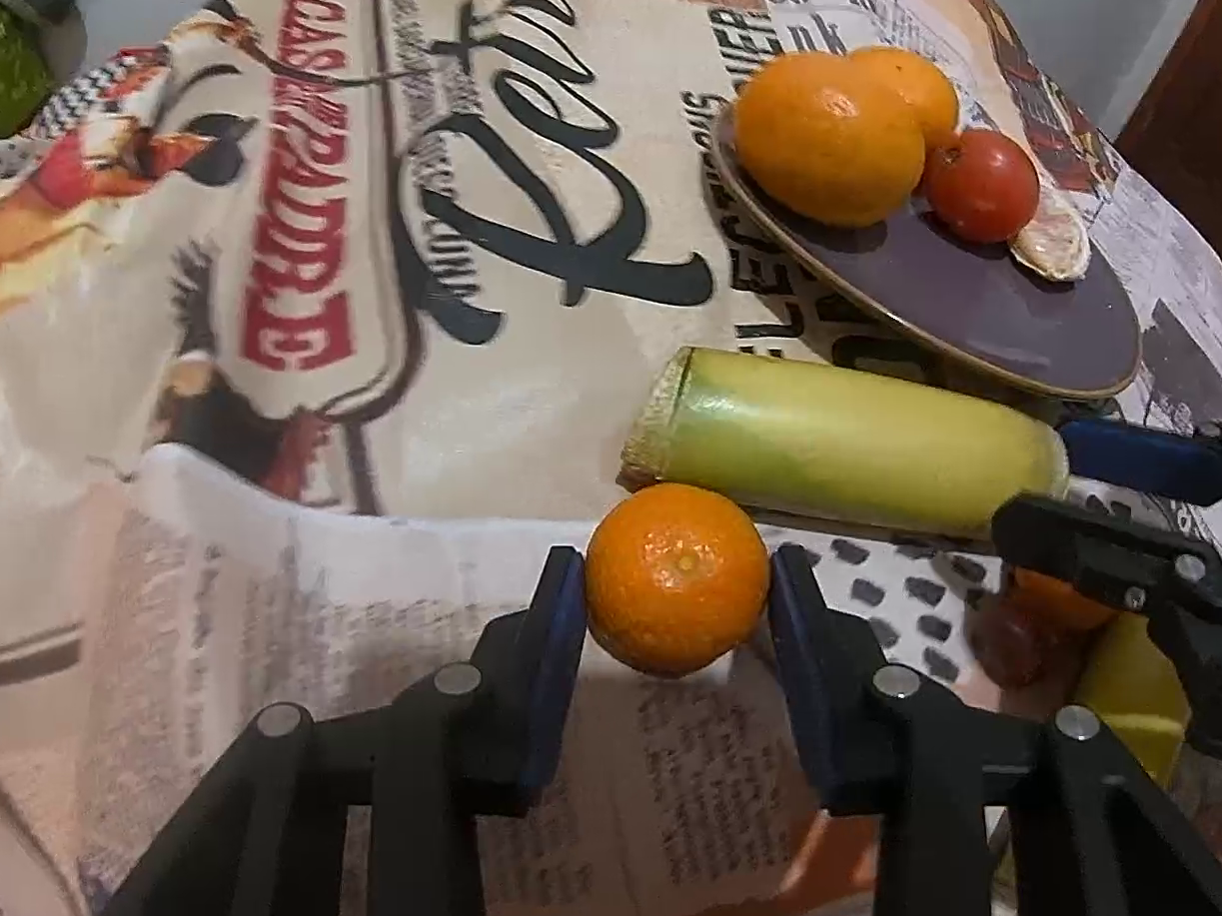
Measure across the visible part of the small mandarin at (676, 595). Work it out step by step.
Physical size ≈ 3.8 cm
Endpoints: (676, 483), (676, 677)
Size in pixels = 677 - 483 = 194 px
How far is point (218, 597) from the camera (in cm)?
9.4
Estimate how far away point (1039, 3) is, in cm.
124.1
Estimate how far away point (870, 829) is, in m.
0.107
